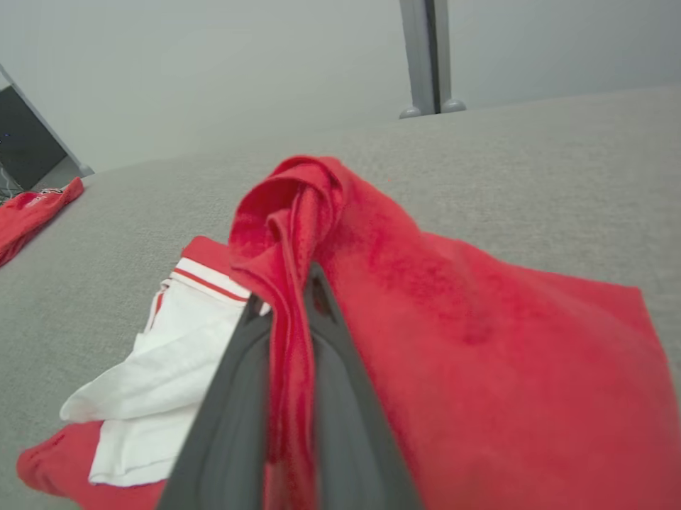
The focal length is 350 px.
Tell me the distance between the camera and the counter at 552,156. I need it in centimeters. Round it. Answer: 26 centimeters
which is deeper point 42,109 or point 381,74 Answer: point 42,109
Estimate how far the counter at 552,156 lies from point 233,152 in the physical scene. I need it in centimeters. Round it. Answer: 33 centimeters
Give me the depth of point 233,152. I need it in centimeters. Round it. Answer: 42 centimeters
